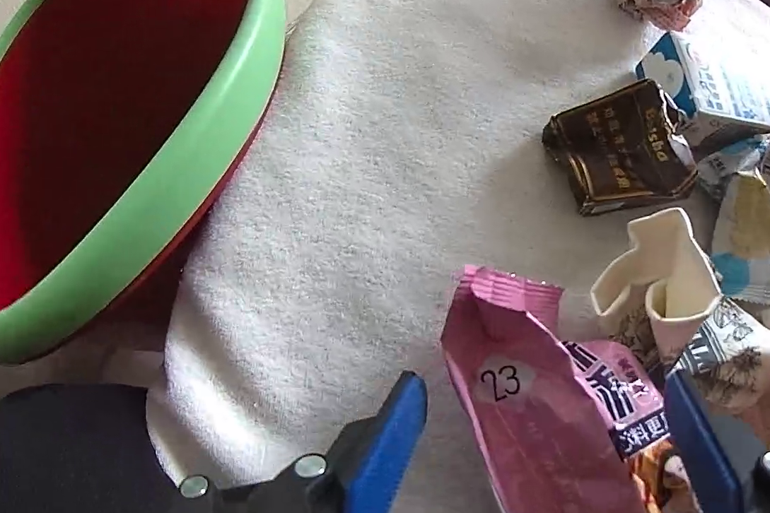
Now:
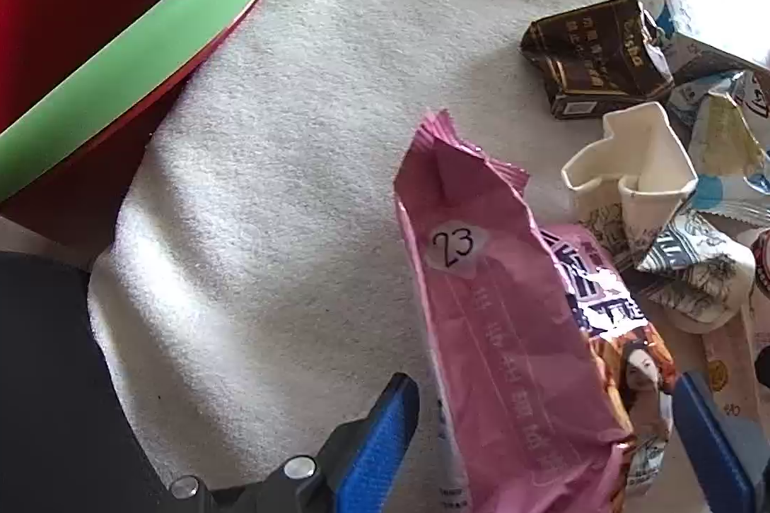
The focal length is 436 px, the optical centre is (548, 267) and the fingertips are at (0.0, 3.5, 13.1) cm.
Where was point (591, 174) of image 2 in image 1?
[619, 286]
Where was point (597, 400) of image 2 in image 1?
out of view
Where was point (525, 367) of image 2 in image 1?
[575, 488]
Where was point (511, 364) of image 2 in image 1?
[563, 486]
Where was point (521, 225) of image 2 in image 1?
[564, 369]
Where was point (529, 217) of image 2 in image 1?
[571, 360]
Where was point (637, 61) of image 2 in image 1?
[661, 156]
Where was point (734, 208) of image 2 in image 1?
[760, 293]
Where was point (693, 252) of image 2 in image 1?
[720, 351]
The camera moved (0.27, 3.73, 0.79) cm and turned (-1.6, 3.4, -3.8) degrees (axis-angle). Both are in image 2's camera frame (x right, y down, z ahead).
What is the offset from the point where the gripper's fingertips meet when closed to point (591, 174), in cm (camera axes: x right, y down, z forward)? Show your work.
Same point in image 1: (619, 286)
Lens distortion: small
Without the rotation = (619, 286) rotated by (1.6, -3.4, 3.8) degrees = (592, 277)
Parallax in y = 277 - 174 = 103 px
Pixels from centre = 277 - 267 = 10 px
Depth = (focal length × move down - pixels from centre × move ahead) / parallax = (436 × 3.73 - 10 × 0.79) / 103 = (1626.28 - 7.9) / 103 = 1618.38 / 103 = 15.7 cm
Right of the camera = (x - centre x) × depth / focal length = (591 - 548) × 15.7 / 436 = 1.5 cm
Down from the camera = (y - centre y) × depth / focal length = (174 - 267) × 15.7 / 436 = -3.3 cm
Offset = (right, down, depth) - fingertips = (1.5, -3.3, 15.7) - (0.0, 3.5, 13.1) = (1.5, -6.8, 2.6) cm
Would closing now pinch that exact spot? no
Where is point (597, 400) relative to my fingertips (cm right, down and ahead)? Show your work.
Same point in image 1: out of view, so can't triangulate
Estimated depth ≈ 10.6 cm
Right of the camera ≈ 1.2 cm
Down from the camera ≈ 3.4 cm
Offset = (right, down, depth) - fingertips = (1.2, 3.4, 10.6) - (0.0, 3.5, 13.1) = (1.2, -0.1, -2.5) cm
Would closing now pinch that exact spot? yes
